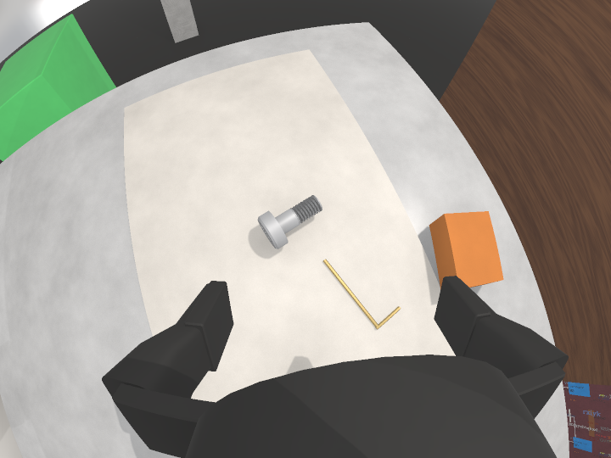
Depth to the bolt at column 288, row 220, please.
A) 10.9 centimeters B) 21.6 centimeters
B
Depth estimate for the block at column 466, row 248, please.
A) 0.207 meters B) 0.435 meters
A
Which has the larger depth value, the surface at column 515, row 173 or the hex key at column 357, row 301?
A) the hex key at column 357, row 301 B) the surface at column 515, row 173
B
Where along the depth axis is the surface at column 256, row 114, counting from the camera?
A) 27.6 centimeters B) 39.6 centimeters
A
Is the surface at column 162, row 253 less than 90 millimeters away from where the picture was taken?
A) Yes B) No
B
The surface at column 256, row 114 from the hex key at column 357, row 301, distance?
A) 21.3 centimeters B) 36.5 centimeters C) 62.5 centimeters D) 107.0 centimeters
A
